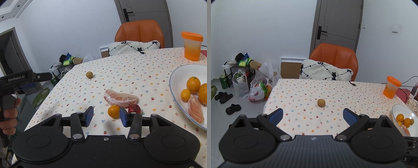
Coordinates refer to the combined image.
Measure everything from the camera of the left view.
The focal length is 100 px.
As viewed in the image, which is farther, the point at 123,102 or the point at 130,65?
the point at 130,65

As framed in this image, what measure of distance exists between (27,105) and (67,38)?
1418 mm

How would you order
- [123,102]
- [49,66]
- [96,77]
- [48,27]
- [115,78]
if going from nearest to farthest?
[123,102]
[115,78]
[96,77]
[48,27]
[49,66]

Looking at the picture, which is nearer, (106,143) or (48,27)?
(106,143)

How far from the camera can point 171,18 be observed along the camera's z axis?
40.96 inches

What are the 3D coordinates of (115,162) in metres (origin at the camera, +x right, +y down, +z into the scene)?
(0.005, 0.038, 0.037)

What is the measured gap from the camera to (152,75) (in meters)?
0.27

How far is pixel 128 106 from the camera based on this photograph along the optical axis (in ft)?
0.65

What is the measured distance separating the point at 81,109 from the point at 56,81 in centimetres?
206.9

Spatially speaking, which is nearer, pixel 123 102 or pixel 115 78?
pixel 123 102

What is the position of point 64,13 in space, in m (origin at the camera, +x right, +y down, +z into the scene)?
(-0.768, -1.340, 1.299)

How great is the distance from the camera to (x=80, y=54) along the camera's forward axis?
5.876ft

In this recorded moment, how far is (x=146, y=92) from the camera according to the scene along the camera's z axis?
8.67 inches

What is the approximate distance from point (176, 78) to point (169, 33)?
1.69m

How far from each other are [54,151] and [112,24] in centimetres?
171.3

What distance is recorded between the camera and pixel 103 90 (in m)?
0.28

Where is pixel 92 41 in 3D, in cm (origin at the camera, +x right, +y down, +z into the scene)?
(-25.9, -79.8, 161.2)

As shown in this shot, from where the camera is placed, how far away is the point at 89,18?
4.437ft

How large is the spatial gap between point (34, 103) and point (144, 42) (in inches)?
98.01

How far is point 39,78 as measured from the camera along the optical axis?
162 mm

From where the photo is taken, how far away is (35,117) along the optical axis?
0.844ft

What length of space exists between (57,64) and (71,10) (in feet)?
3.68

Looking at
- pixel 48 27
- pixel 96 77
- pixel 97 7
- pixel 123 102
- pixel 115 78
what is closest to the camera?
pixel 123 102
